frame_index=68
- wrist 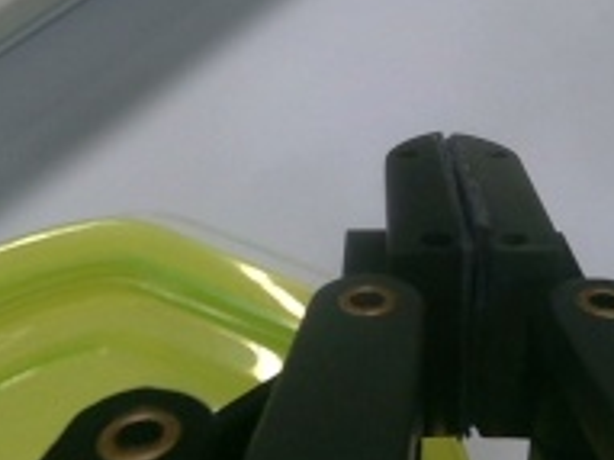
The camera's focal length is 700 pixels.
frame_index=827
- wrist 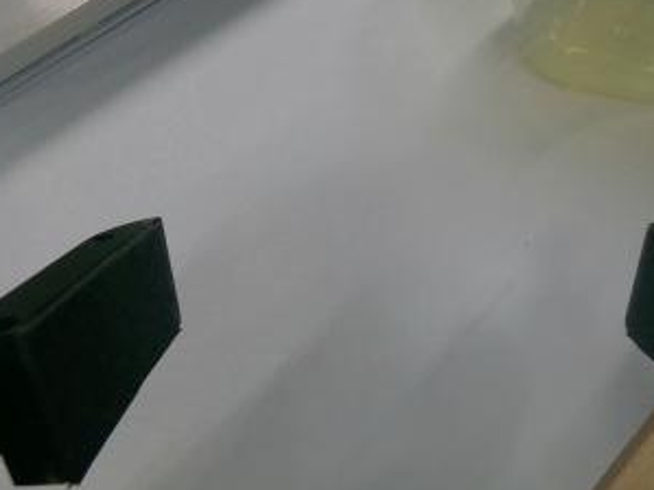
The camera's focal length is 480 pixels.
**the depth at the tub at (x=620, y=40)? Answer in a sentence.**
It's about 17 cm away.

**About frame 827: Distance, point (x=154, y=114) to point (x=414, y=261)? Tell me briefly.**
12 cm

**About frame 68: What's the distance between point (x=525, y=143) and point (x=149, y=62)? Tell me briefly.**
11 cm

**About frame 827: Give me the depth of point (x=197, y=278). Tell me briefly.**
Depth: 15 cm.

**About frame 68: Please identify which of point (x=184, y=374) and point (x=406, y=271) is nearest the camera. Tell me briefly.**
Point (x=406, y=271), it seems.

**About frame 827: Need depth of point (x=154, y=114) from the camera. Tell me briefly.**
Roughly 19 cm from the viewpoint.

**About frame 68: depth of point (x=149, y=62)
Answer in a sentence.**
Point (x=149, y=62) sits about 21 cm away.

